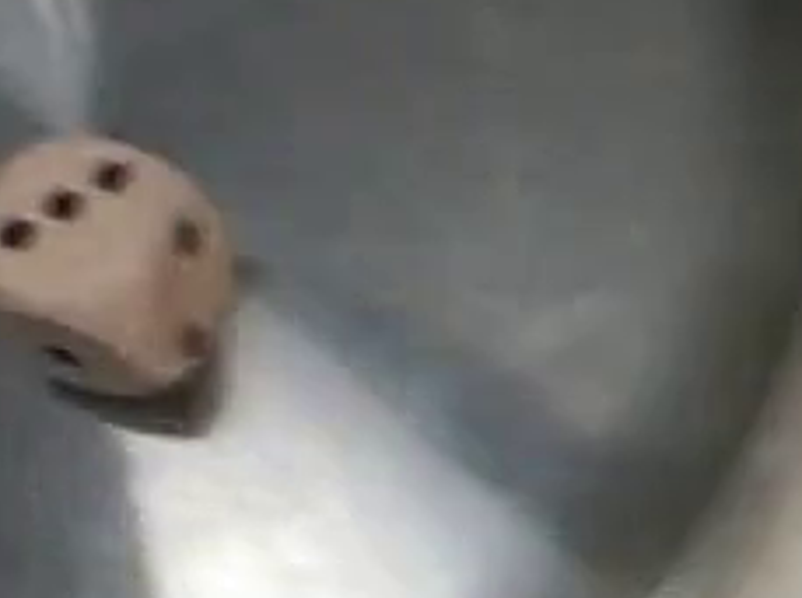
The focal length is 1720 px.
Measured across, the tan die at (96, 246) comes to 4.0 centimetres.
